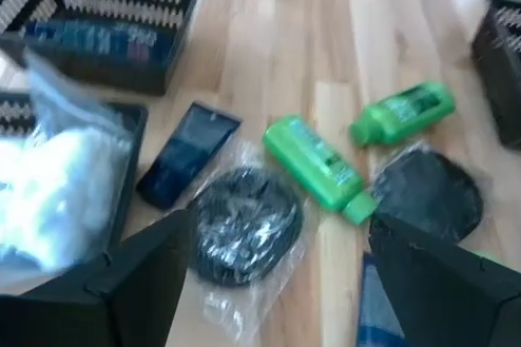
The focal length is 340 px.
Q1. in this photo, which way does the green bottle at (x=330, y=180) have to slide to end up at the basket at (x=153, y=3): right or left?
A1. left

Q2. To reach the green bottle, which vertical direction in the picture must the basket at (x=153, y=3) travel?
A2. down

